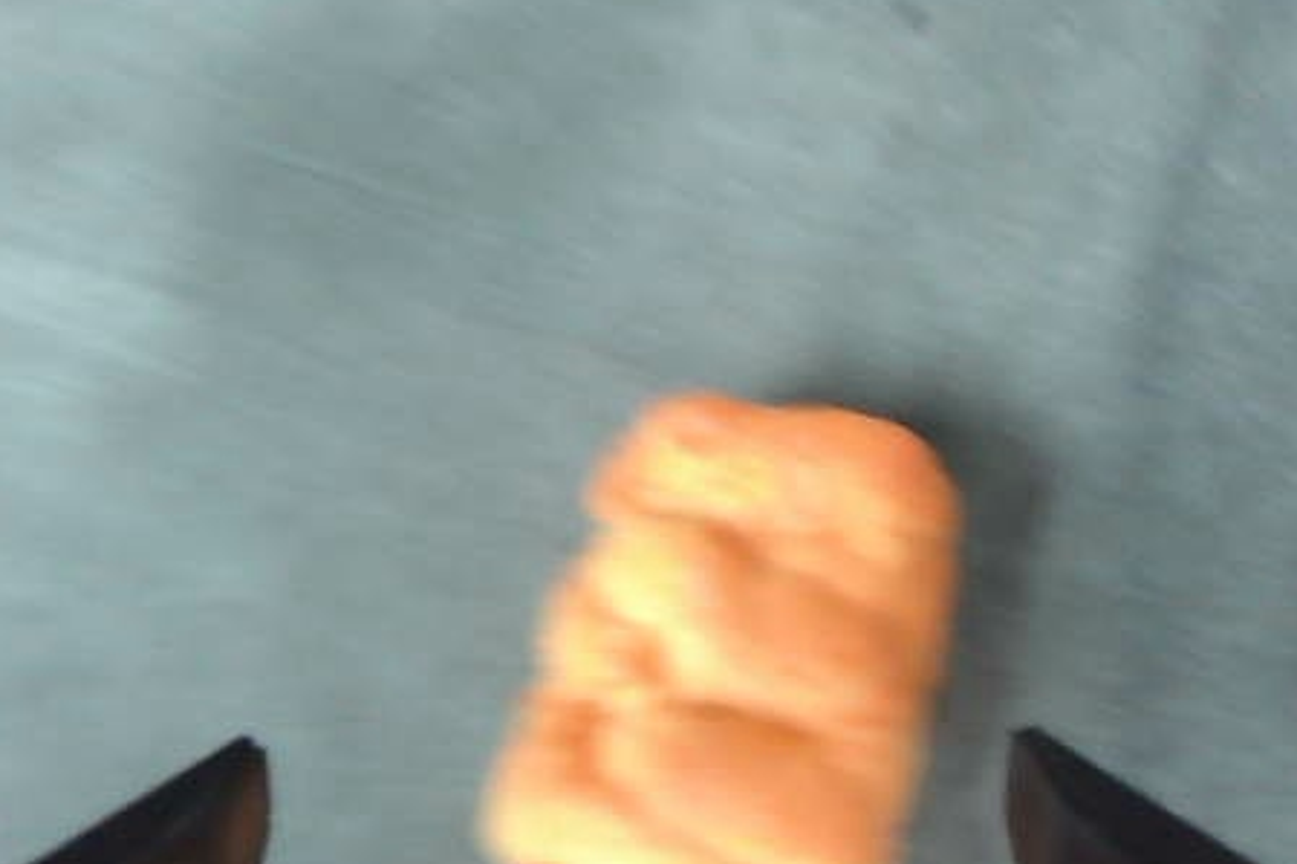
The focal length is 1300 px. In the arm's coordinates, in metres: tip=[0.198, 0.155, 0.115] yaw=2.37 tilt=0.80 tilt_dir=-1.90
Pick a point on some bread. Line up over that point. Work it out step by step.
Bread: at (714, 770)
Where the gripper would land: (796, 815)
Offset right in the picture ≈ -0.010 m
Offset up in the picture ≈ 0.006 m
Picture right, in the arm's axes = (cos(yaw), sin(yaw)) = (cos(2.37), sin(2.37)) = (-0.717, 0.697)
Picture up, in the arm's axes = (-sin(yaw), cos(yaw)) = (-0.697, -0.717)
Move = offset right × picture right + offset up × picture up = -0.010 × (-0.717, 0.697) + 0.006 × (-0.697, -0.717) = (0.003, -0.011) m
Target = tip + move = (0.198, 0.155) + (0.003, -0.011) = (0.201, 0.144) m
Length of the move = √(0.003² + (-0.011)²) = 0.011 m
Already lined up (within 0.02 m)? 0.011 < 0.02, so yes
